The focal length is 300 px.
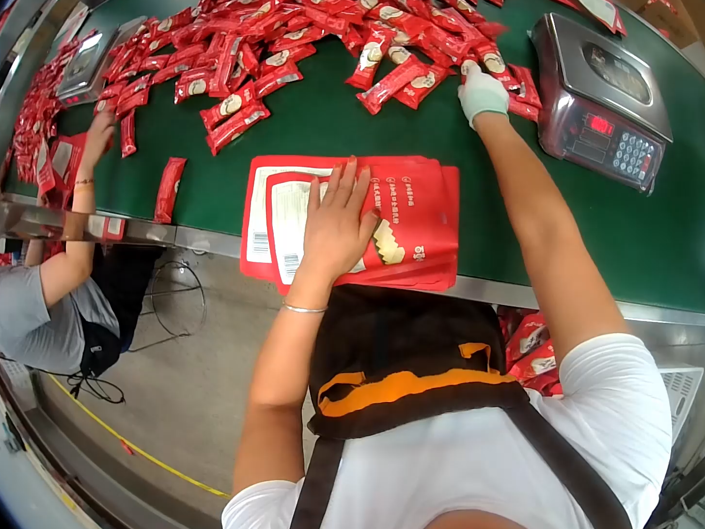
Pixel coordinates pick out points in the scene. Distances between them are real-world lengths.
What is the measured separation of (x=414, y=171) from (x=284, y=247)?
0.24m

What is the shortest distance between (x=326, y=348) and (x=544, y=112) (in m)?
0.61

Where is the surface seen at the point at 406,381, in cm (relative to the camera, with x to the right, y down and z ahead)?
(5.4, 12.2, 29.1)

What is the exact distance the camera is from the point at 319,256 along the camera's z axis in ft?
1.30

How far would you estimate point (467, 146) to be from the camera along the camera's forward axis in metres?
0.47

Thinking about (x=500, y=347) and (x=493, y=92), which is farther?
(x=500, y=347)

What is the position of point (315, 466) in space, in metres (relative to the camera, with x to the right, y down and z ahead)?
(-0.039, 0.182, 0.223)

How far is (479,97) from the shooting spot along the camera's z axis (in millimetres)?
394

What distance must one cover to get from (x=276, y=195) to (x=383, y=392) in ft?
1.09

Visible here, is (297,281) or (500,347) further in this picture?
(500,347)

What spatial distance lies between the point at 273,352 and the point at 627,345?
39.2cm

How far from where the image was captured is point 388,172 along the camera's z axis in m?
0.44

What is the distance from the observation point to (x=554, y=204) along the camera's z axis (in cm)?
28.2

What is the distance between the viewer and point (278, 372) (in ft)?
1.19

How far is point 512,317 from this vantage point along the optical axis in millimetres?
627

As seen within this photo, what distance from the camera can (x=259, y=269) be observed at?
0.49 metres

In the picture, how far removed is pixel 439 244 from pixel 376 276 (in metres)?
0.11

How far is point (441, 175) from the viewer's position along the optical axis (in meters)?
0.44

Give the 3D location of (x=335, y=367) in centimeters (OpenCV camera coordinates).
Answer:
(-3.5, 19.2, 53.1)

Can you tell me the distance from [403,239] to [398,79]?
0.29 m
